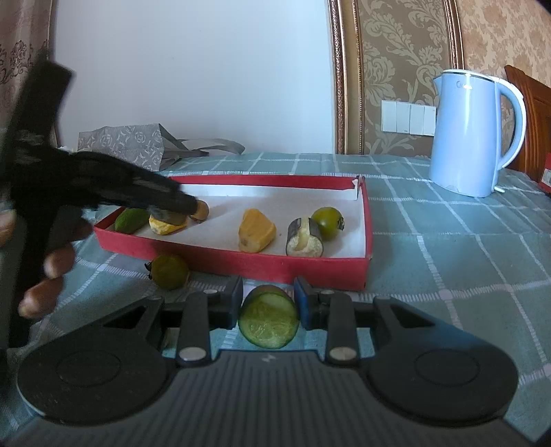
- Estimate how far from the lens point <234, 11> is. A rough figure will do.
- Depth: 617 mm.
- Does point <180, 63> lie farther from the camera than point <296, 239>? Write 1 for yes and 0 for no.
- 1
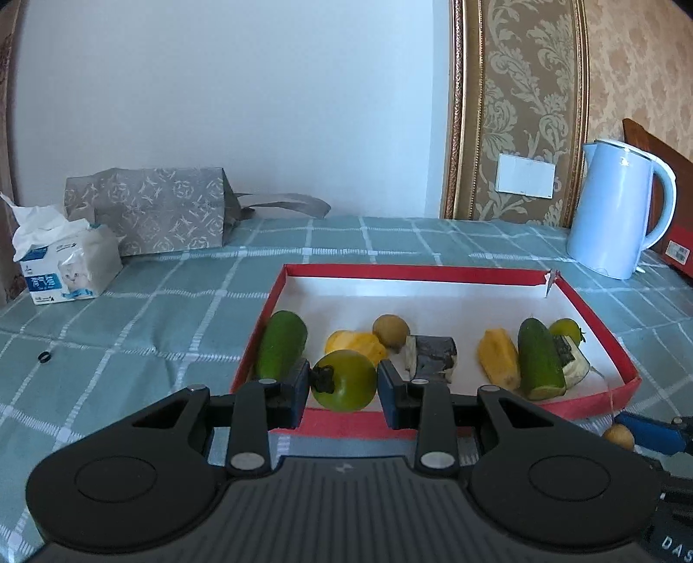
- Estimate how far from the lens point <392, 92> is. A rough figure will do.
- Depth: 628 mm.
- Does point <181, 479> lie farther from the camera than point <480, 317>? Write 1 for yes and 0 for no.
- 0
